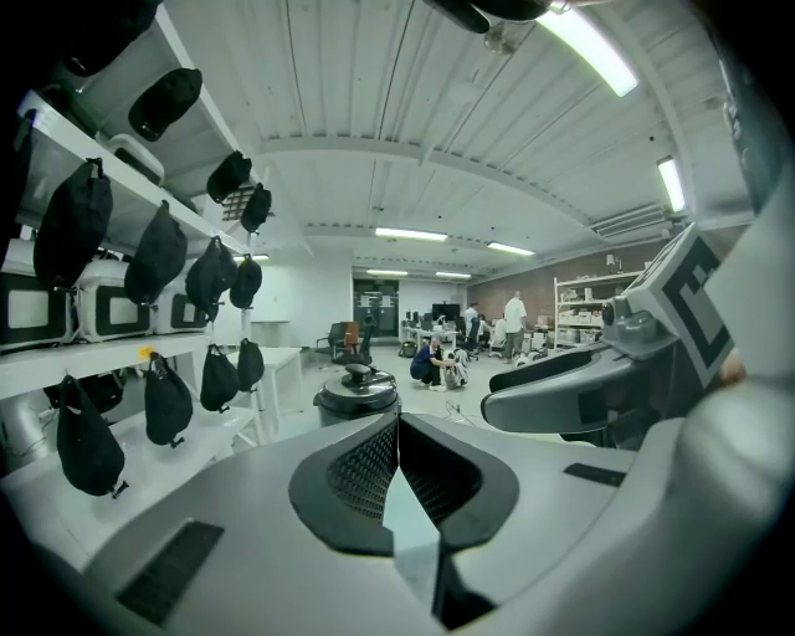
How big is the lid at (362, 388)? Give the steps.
Physical size: about 22.2 cm
Edges: (322, 388), (395, 388)
Apparent size = 395 - 322 = 73 px
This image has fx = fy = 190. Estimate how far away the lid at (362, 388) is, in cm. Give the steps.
Distance from the camera = focal length * physical size / apparent size = 190 * 22.2 / 73 = 57.8 cm
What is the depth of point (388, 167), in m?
1.90
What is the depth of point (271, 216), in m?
2.90
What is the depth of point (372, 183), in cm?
221.3
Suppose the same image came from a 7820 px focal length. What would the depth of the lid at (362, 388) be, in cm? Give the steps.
Distance from the camera = focal length * physical size / apparent size = 7820 * 22.2 / 73 = 2378.1 cm
